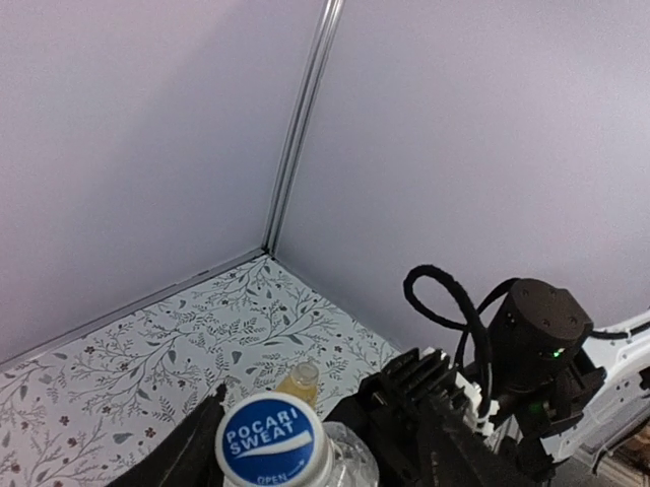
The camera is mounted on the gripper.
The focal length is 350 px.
<question>Verify: pixel <342, 279> has smaller depth from the camera than pixel <526, 383>. Answer yes or no.</question>
<answer>No.</answer>
<question>Say the depth of pixel <305, 191>. In millimeters, please. No need to be exact.</question>
<answer>843 millimetres.</answer>
<question>Which is farther from the spot the photo was taken from, pixel <29, 206> or pixel <87, 230>?</question>
<answer>Pixel <87, 230>.</answer>
<question>How much more distant from the viewpoint is pixel <259, 218> than pixel <91, 392>? In millimeters, please. No need to be exact.</question>
<answer>430 millimetres.</answer>
